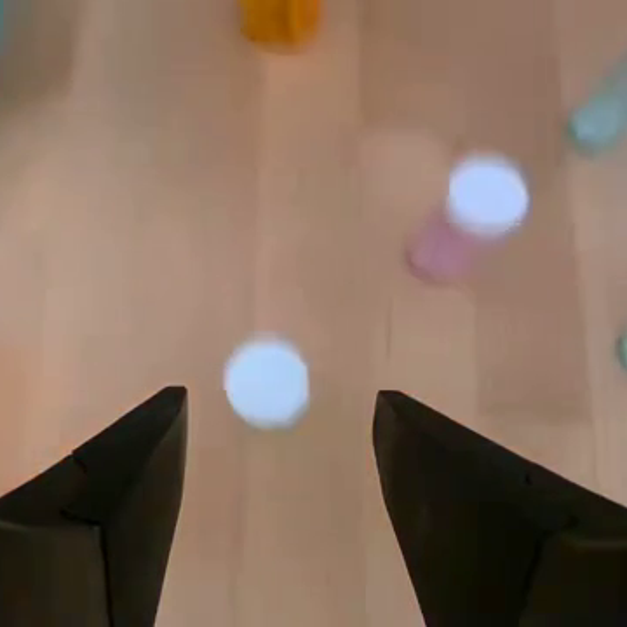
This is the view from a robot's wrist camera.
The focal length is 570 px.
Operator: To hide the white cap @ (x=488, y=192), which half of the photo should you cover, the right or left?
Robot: right
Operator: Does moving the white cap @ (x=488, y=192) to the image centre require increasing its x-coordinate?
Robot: no
